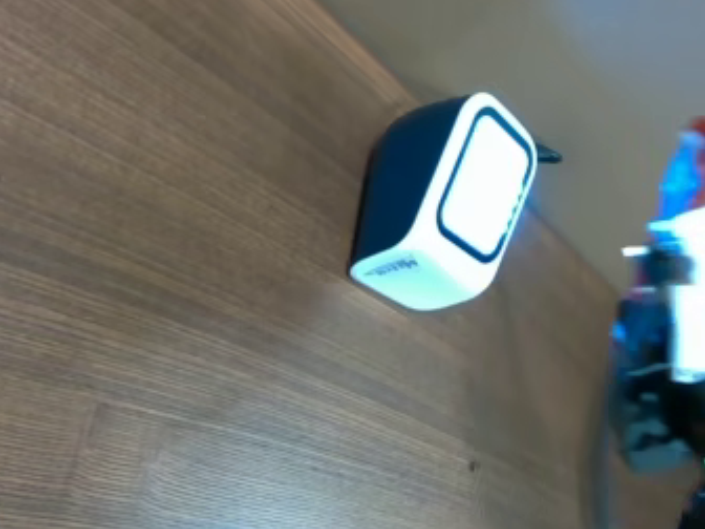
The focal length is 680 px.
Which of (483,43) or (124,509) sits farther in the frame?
(483,43)

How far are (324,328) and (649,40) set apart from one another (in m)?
0.271

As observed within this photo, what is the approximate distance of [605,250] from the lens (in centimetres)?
69.4

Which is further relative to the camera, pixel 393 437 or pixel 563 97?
pixel 563 97

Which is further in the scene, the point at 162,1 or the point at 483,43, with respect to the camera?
the point at 483,43

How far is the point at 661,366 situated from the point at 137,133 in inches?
10.99

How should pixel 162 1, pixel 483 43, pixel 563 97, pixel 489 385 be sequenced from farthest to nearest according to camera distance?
pixel 489 385
pixel 563 97
pixel 483 43
pixel 162 1

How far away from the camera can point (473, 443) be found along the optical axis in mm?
517

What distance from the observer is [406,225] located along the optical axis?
39.8 cm

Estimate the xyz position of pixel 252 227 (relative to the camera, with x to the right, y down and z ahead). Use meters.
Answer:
(-0.056, -0.020, 0.383)

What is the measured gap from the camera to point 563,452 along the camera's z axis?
62.4cm

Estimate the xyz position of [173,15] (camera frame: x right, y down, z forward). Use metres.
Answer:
(-0.095, -0.131, 0.363)

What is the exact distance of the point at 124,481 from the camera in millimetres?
303

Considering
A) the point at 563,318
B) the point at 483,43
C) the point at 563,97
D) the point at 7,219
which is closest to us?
the point at 7,219

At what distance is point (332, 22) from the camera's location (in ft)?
1.510

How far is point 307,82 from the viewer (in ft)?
1.424

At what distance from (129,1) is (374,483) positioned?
1.019 ft

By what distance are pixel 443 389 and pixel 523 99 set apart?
0.725ft

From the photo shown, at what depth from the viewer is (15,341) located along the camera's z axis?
10.93 inches

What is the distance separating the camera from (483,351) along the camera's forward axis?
0.545 meters

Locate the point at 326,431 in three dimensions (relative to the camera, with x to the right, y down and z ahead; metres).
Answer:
(-0.016, 0.100, 0.402)

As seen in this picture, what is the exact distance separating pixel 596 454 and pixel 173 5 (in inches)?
22.32

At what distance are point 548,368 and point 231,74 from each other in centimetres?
39.9
